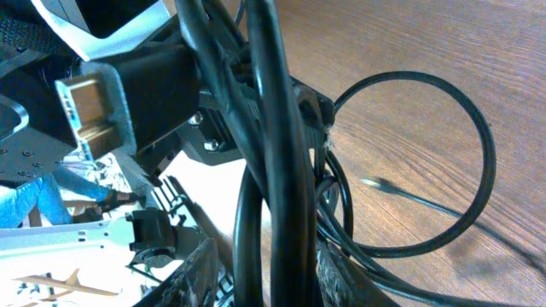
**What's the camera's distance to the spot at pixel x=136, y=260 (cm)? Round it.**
42 cm

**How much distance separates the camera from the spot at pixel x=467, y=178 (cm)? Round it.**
36 cm

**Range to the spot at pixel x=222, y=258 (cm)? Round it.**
53 cm

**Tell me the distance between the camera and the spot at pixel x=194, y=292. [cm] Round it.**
7 cm

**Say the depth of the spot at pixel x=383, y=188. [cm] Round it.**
42 cm

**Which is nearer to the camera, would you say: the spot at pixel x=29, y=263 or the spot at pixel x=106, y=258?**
the spot at pixel x=29, y=263

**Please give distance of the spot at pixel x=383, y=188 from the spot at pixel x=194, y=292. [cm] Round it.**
40 cm

